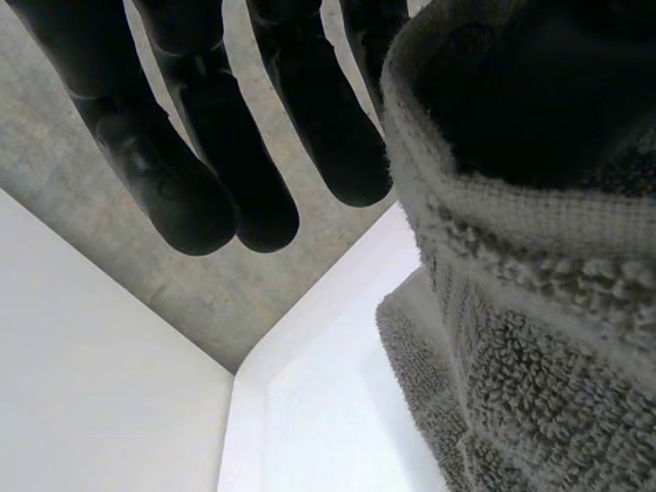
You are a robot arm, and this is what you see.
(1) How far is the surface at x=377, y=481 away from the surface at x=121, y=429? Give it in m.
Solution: 0.262 metres
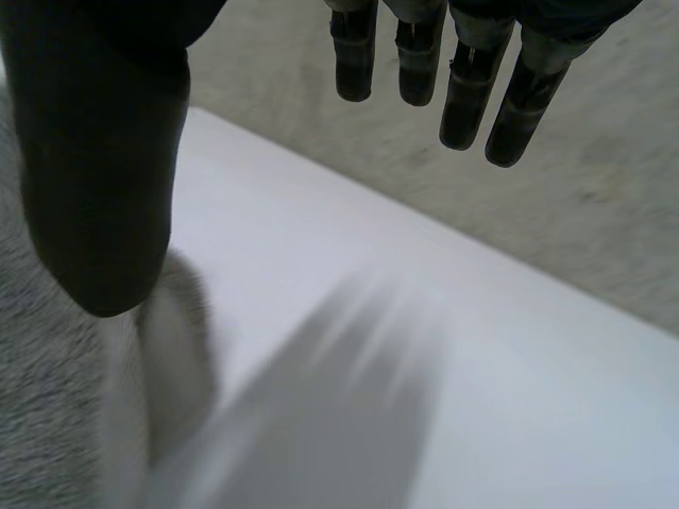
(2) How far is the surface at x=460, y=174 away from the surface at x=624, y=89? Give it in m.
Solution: 0.191 metres
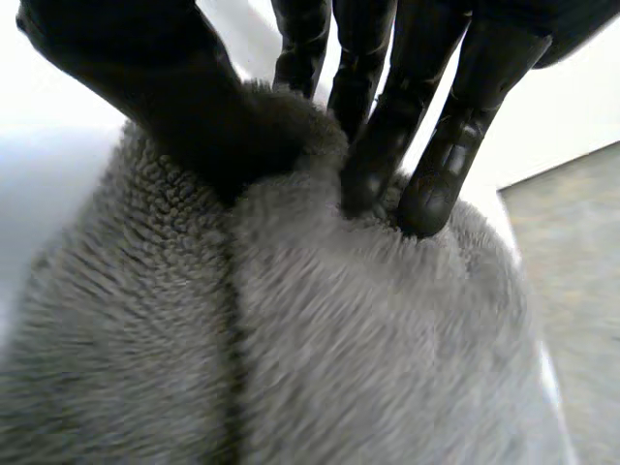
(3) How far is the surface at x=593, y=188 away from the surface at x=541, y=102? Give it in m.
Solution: 0.199 metres
